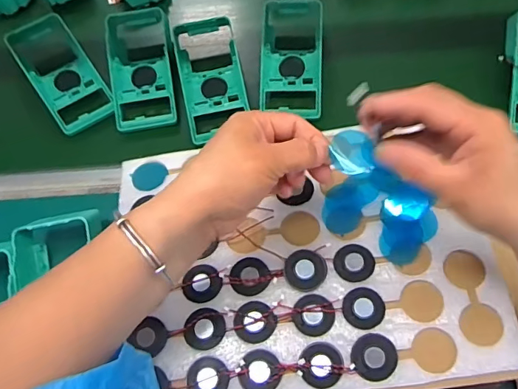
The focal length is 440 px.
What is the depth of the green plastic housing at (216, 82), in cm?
59.8
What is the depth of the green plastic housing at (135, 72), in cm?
61.0
